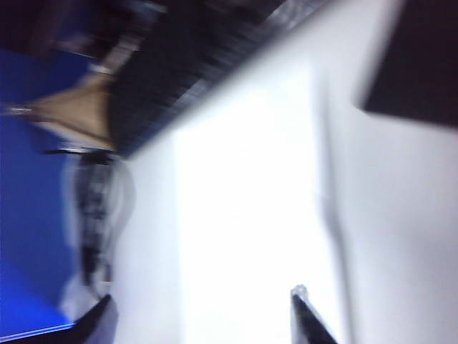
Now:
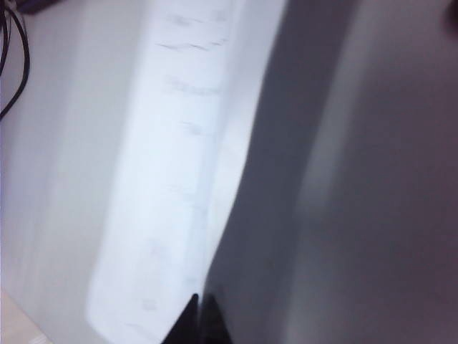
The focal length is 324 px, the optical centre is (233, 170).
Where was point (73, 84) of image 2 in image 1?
[164, 202]
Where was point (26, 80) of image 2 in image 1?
[134, 207]
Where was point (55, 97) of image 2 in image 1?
[154, 214]
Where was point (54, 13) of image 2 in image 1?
[146, 159]
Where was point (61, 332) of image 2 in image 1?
out of view
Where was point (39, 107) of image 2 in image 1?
[144, 224]
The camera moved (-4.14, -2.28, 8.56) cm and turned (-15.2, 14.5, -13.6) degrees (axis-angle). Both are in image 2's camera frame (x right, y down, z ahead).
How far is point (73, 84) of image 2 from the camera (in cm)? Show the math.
Same point in image 1: (164, 202)
Lens distortion: small
Without the rotation = (164, 202) rotated by (15.2, -14.5, 13.6) degrees = (74, 85)
Disparity in x = 74 - 73 = 1 px, too small to triangulate
Depth ≈ 31.4 cm
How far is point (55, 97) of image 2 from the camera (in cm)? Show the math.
Same point in image 1: (154, 214)
Lens distortion: small
Without the rotation = (154, 214) rotated by (15.2, -14.5, 13.6) degrees = (60, 95)
Disparity in x = 60 - 55 = 5 px, too small to triangulate
Depth ≈ 33.6 cm
